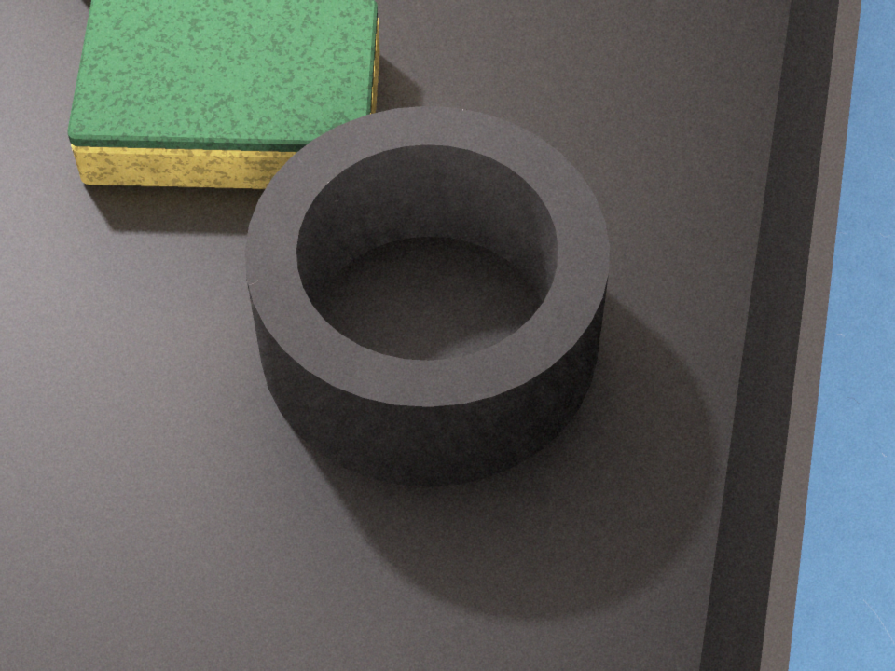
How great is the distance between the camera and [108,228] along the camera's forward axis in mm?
583

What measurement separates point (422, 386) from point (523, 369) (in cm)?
2.8

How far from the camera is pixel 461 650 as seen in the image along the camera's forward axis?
0.506m

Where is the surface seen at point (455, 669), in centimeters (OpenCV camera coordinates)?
(0.2, 9.4, 50.3)

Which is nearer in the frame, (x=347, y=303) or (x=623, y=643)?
(x=623, y=643)

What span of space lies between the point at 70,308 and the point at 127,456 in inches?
2.27

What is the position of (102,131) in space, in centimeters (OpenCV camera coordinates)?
(-11.0, -6.5, 57.0)

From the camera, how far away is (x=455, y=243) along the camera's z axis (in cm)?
58.0

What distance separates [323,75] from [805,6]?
155 mm

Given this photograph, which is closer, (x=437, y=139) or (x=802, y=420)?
(x=802, y=420)

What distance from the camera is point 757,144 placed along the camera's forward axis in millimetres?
601

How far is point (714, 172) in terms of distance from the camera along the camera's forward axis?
595mm

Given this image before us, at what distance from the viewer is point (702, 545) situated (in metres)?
0.523

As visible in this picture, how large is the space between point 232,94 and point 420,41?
0.263 feet

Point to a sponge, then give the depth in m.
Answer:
(216,87), 0.580 m

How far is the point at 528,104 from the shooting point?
610mm

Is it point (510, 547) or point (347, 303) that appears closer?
point (510, 547)

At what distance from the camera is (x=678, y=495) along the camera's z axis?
1.745 ft
